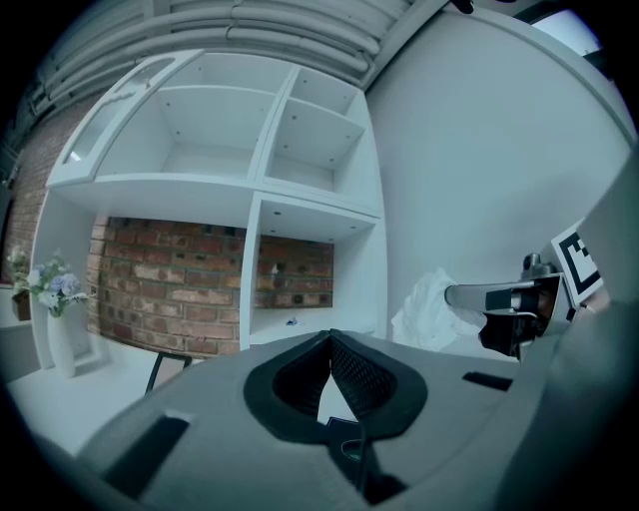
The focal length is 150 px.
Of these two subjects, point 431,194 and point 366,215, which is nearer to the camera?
point 366,215

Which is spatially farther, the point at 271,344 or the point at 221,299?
the point at 221,299

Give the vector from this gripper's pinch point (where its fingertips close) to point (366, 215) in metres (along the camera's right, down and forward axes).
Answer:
(0.091, -0.145, 0.215)

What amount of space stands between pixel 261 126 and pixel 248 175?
0.302 m

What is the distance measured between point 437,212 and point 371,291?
449 mm

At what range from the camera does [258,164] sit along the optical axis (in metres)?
0.242

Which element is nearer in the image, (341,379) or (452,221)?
(341,379)

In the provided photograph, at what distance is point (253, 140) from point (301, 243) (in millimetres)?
412

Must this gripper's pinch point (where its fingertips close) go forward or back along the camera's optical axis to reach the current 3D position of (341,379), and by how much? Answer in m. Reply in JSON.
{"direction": "back", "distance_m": 0.026}

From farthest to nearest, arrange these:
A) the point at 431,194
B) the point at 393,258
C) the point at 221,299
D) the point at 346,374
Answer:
1. the point at 393,258
2. the point at 431,194
3. the point at 221,299
4. the point at 346,374

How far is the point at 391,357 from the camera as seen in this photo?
6.5cm

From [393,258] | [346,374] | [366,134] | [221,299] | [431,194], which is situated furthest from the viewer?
[393,258]

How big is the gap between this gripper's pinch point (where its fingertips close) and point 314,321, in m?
0.234

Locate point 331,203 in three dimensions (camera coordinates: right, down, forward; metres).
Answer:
(0.018, -0.105, 0.290)

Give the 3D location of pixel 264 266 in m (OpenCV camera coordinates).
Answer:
(-0.203, 0.039, 0.501)

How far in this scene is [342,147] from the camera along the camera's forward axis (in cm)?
46.6

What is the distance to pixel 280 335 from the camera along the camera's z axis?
8.78 inches

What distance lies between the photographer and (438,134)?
45.2 centimetres

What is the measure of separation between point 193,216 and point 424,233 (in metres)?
0.796

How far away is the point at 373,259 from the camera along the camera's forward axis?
0.342 meters

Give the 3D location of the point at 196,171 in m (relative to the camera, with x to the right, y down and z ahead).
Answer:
(-0.431, -0.289, 0.385)

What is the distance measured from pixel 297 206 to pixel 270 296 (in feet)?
1.164

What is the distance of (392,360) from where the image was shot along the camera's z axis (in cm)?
6.2

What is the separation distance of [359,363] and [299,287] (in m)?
0.485

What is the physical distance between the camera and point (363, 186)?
15.56 inches

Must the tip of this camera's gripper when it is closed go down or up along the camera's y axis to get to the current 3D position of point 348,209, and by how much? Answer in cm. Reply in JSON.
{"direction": "up", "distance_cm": 15.1}

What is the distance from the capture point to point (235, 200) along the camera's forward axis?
10.51 inches
